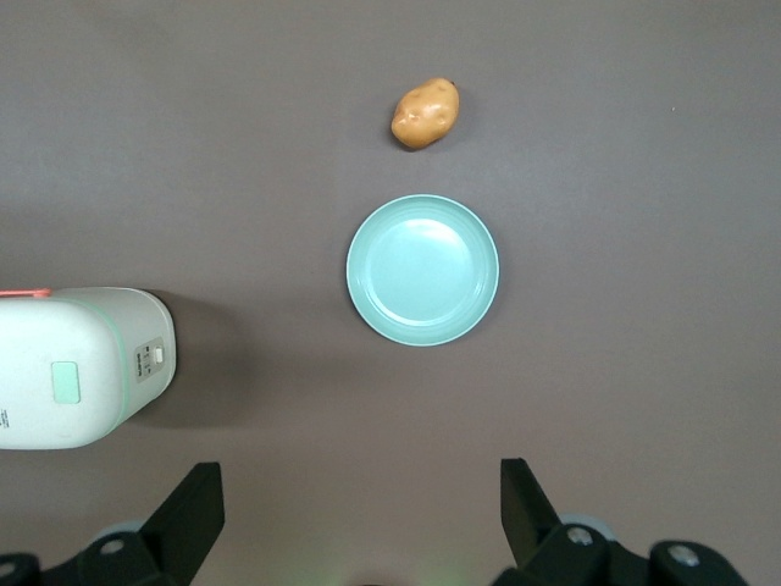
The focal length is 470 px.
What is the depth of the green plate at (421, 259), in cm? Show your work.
Actual size ~ 19.7 cm
Edge pixels: (347, 270), (498, 270)
Size in the image = 498 - 347 = 151 px
Distance from the camera = focal length * actual size / size in the image = 470 * 19.7 / 151 = 61.3 cm
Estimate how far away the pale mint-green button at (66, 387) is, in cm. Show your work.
Actual size ~ 4.4 cm
Edge pixels: (64, 361), (68, 403)
Size in the image = sqrt((68 - 64)**2 + (403 - 361)**2) = 42 px
Distance from the camera = focal length * actual size / size in the image = 470 * 4.4 / 42 = 49.2 cm
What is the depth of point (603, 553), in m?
0.089
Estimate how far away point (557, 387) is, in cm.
65.4
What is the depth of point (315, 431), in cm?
66.7
